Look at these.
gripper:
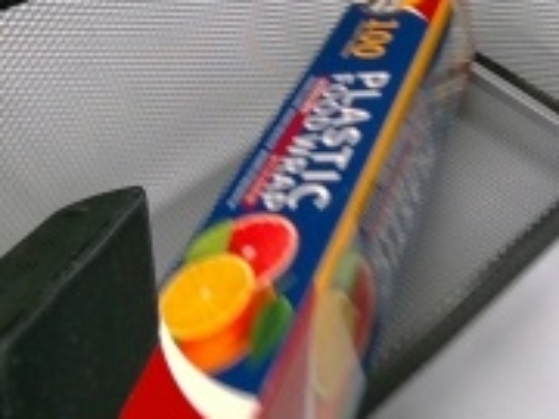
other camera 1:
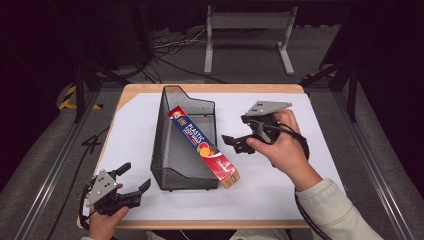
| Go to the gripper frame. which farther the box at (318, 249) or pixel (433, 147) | pixel (433, 147) |
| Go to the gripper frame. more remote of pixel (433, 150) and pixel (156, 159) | pixel (156, 159) |
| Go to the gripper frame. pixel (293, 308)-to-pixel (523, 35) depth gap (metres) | 0.156 |
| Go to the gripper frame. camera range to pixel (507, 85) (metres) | 0.373 |
